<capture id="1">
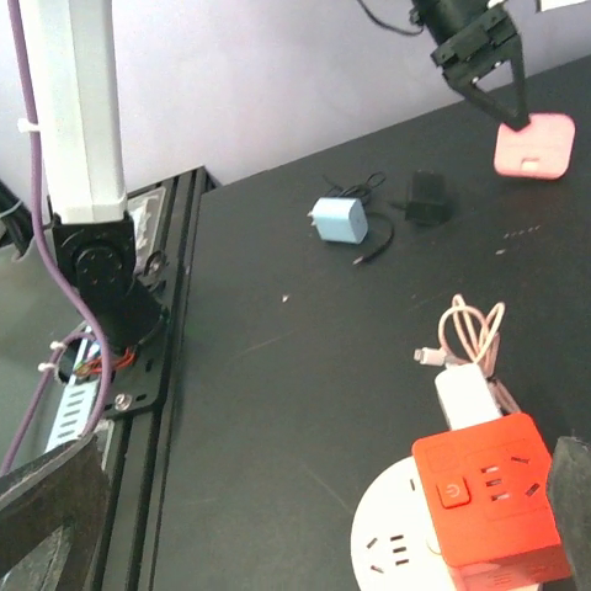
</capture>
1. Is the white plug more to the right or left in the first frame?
right
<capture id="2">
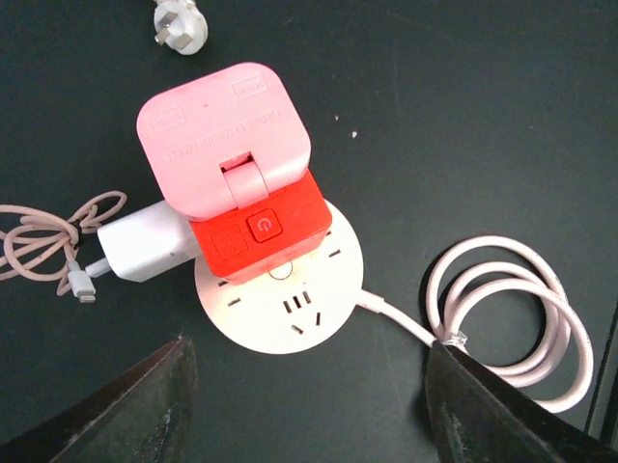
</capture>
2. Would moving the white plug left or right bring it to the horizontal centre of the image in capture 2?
right
